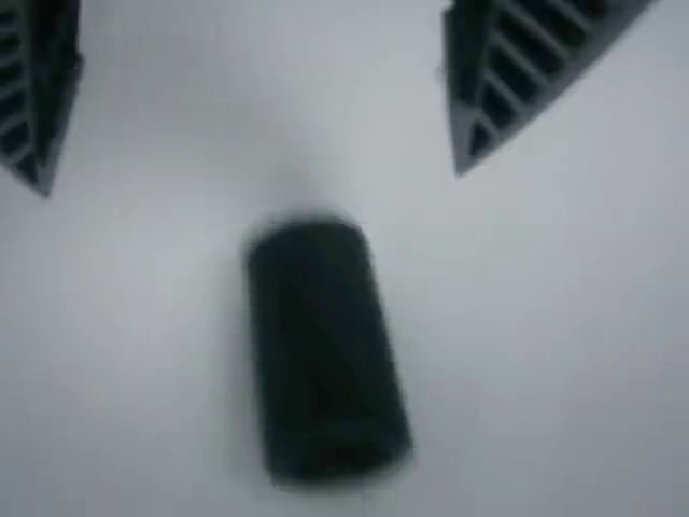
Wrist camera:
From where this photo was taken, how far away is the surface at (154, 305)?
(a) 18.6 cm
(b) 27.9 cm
(a)
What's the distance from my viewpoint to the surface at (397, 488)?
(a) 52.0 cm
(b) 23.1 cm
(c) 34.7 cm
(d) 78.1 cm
(b)
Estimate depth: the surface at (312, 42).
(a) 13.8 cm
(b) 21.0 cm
(a)
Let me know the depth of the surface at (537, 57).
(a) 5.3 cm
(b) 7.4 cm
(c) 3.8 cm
(b)
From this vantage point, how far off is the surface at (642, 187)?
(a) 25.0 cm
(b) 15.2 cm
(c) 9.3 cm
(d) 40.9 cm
(b)
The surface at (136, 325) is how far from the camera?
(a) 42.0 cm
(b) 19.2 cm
(b)
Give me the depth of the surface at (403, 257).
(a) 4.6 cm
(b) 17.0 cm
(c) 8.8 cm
(b)
